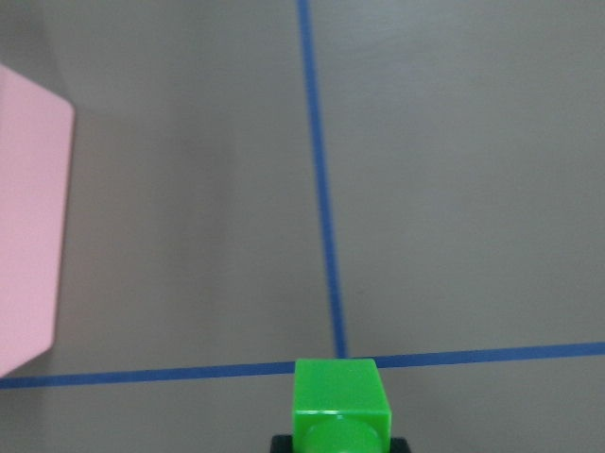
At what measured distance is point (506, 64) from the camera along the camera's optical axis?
0.341 m

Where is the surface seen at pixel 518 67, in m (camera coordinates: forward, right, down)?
(0.340, 0.167, -0.123)

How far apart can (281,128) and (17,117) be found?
0.660 ft

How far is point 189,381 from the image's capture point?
376 millimetres

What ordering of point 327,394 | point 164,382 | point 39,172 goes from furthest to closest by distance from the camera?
point 164,382
point 39,172
point 327,394

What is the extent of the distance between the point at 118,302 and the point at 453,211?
295 mm

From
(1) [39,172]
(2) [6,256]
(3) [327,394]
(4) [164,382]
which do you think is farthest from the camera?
(4) [164,382]

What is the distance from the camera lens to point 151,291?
0.381 metres

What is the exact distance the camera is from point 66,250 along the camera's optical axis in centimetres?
39.1

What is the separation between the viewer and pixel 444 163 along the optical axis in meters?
0.347

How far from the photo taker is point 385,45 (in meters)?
0.353

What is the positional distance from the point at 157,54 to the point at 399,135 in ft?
0.719

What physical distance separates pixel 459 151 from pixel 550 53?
0.331ft

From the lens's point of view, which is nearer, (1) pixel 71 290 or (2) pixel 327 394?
(2) pixel 327 394

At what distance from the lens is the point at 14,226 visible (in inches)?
13.03

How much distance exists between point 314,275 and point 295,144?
0.110 meters

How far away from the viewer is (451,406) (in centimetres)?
34.7

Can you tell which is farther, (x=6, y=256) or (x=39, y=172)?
(x=39, y=172)

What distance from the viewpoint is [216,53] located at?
1.219 ft

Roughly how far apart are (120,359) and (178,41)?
281 mm

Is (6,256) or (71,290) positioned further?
(71,290)

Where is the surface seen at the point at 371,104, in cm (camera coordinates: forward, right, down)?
(35.5, 5.5, -9.8)

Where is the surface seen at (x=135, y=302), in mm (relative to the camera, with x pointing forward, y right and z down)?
(383, -147, 68)
